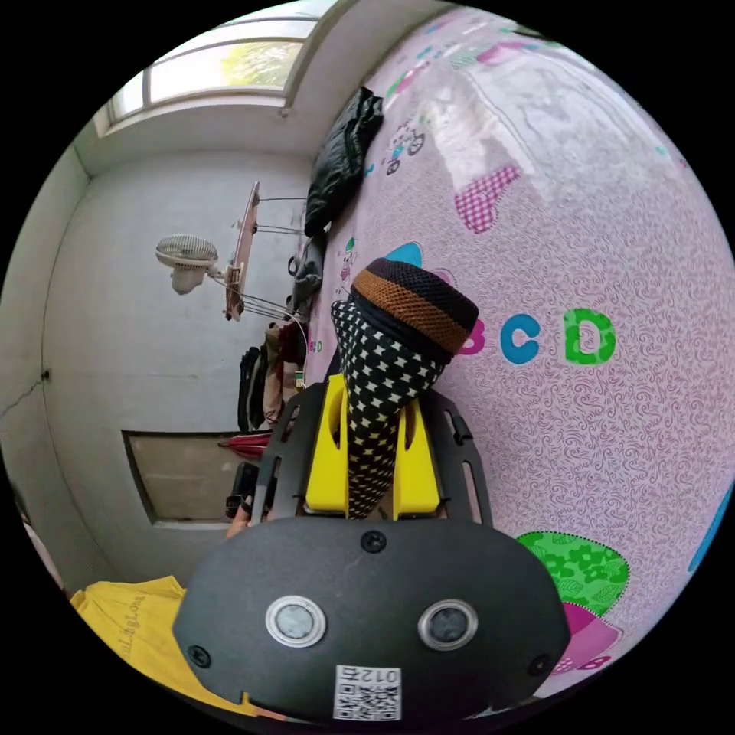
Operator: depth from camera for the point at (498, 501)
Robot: 0.17 m.
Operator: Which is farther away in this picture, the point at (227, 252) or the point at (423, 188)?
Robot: The point at (227, 252).
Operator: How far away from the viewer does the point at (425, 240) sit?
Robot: 0.29 m.
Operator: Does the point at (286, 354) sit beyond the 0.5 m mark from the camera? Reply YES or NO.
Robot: YES.
